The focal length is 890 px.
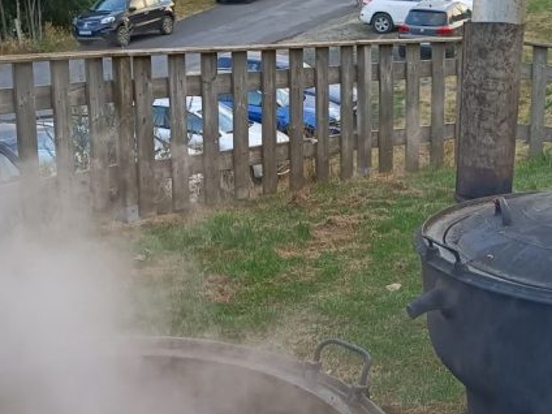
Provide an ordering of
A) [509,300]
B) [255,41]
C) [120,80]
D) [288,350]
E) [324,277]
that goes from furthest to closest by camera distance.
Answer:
[255,41] > [120,80] > [324,277] > [288,350] > [509,300]

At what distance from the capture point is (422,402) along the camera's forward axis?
436 centimetres

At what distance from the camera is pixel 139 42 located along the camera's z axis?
2995 cm

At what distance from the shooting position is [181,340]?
9.51 feet

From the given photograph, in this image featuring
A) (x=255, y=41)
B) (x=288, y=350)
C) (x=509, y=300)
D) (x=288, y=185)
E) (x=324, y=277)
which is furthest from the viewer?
(x=255, y=41)

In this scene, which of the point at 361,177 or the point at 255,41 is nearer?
the point at 361,177

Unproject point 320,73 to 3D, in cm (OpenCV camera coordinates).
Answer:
(43, -126, 850)

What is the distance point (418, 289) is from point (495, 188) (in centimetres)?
176

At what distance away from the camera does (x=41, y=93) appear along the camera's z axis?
6.93m

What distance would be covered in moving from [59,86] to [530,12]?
76.2 feet

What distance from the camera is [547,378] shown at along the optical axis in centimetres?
260

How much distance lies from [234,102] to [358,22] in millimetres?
21914

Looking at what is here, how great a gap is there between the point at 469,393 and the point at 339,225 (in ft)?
14.3

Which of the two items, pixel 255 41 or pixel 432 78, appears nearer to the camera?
pixel 432 78

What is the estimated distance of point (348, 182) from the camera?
352 inches

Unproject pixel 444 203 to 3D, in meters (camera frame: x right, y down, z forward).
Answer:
(1.52, -0.03, 8.03)

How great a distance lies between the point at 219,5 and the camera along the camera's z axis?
3825 centimetres

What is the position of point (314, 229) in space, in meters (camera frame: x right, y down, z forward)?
(0.32, 0.19, 7.40)

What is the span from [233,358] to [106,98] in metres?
4.94

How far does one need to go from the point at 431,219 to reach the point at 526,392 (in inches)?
29.1

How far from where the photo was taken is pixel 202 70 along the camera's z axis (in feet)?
25.5

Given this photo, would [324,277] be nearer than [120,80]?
Yes

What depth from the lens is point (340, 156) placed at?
905cm
